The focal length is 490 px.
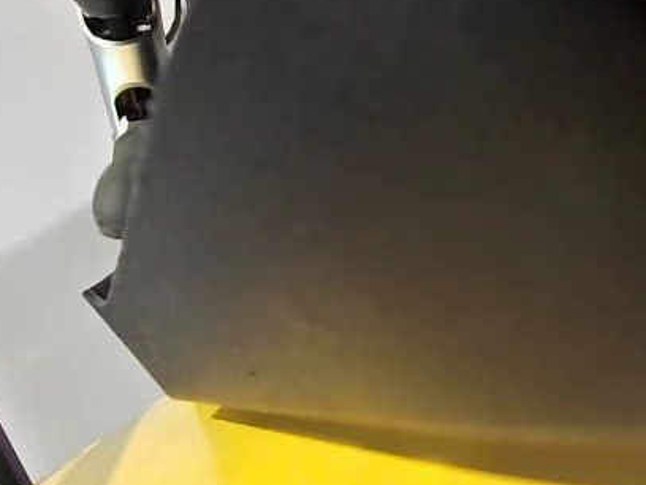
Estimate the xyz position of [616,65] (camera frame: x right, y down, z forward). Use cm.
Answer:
(2.8, -1.7, 5.1)

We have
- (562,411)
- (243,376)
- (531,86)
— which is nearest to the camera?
(531,86)

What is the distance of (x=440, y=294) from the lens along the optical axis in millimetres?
74

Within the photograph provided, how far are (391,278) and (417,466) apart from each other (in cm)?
3.6

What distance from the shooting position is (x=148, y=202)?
93 millimetres

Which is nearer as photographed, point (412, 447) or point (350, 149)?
point (350, 149)

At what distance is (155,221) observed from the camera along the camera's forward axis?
0.313 feet

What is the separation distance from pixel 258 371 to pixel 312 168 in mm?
55

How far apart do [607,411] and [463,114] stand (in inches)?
1.85

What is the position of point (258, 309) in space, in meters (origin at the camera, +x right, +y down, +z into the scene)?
(-0.013, 0.013, 0.096)

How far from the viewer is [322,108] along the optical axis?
65 millimetres

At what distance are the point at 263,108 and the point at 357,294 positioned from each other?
0.108 ft

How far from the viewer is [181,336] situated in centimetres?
11.6

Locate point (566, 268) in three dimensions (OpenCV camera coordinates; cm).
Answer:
(2.9, 0.3, 6.4)

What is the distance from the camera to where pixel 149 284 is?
0.109 m

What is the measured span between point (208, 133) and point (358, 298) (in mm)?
36

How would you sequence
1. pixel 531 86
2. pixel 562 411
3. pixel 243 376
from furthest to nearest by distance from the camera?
pixel 243 376
pixel 562 411
pixel 531 86

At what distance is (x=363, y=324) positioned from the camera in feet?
0.278

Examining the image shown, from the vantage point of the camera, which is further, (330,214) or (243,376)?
(243,376)

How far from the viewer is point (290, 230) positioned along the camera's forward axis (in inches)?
3.14

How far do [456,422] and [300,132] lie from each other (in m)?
0.056

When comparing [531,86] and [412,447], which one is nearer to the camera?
[531,86]

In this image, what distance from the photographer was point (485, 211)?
0.210 ft
